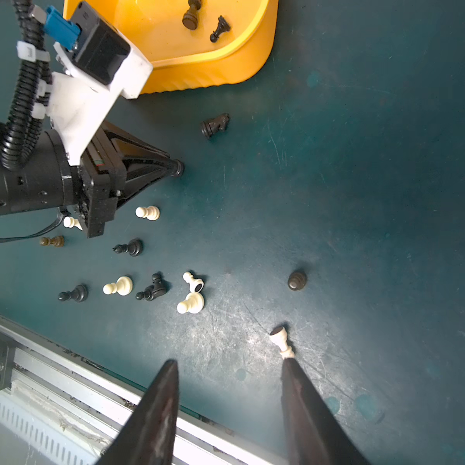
Input: Robot, how far forward along the tool axis is the white pawn at <122, 286> from your fingertips?
Options: 881 mm | 413 mm | 193 mm | 91 mm
Output: 193 mm
Input: Would you need to slide right to line up with the white pawn at <122, 286>?
Options: Yes | No
Output: No
